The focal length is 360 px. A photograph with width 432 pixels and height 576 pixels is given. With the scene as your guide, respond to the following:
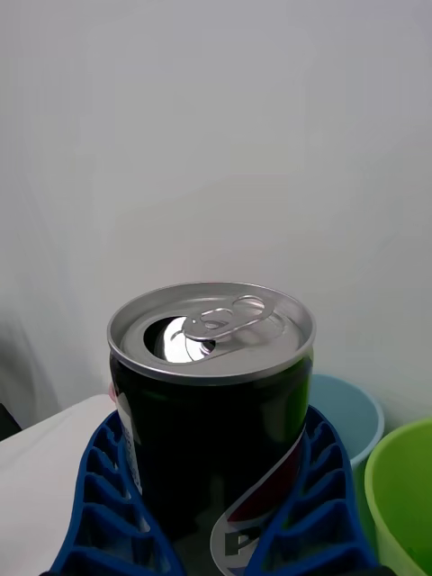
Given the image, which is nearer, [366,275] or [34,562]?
[366,275]

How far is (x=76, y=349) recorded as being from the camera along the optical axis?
40.96 inches

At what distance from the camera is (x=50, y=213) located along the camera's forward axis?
88.3 centimetres

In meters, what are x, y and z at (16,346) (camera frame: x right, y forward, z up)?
(-0.910, 1.632, -0.258)

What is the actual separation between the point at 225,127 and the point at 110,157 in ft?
0.909

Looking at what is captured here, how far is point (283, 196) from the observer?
1.237 ft

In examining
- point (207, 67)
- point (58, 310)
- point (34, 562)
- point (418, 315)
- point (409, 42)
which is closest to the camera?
point (409, 42)

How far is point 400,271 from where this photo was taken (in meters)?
0.312

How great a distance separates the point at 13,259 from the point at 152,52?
1063 mm

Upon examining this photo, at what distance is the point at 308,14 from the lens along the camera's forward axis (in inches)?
12.14

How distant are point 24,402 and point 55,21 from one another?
1.859 metres

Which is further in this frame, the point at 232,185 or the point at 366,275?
the point at 232,185

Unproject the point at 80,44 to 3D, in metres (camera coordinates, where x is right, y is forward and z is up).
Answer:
(-0.218, 0.578, 0.408)

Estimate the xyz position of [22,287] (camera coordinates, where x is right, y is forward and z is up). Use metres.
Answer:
(-0.705, 1.301, 0.012)

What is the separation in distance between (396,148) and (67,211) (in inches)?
27.79

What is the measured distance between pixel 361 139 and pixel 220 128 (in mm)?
173

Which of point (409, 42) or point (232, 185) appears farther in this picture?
point (232, 185)

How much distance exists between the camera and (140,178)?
1.831ft

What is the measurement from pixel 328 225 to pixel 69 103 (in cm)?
57.2

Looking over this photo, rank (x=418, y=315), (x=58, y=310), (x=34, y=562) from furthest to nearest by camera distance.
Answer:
(x=58, y=310) > (x=34, y=562) > (x=418, y=315)

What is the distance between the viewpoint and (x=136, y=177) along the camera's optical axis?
566mm

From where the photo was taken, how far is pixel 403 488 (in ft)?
0.872

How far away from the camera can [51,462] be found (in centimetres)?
67.5
